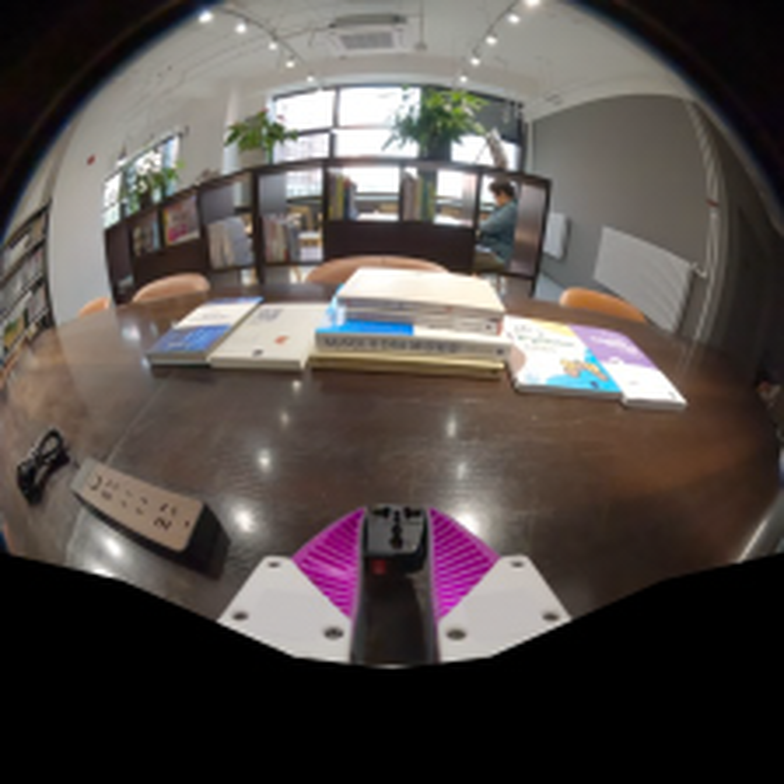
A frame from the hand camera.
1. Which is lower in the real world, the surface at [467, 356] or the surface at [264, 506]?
the surface at [264, 506]
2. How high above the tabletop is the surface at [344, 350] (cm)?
2.6cm
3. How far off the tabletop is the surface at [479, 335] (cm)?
4.8cm
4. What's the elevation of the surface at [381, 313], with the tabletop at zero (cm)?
6.3cm
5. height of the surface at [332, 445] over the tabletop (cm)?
0.0cm
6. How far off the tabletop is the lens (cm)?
23.1cm
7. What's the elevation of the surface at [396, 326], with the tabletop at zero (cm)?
5.1cm
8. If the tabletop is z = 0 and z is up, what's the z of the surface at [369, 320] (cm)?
5.3cm
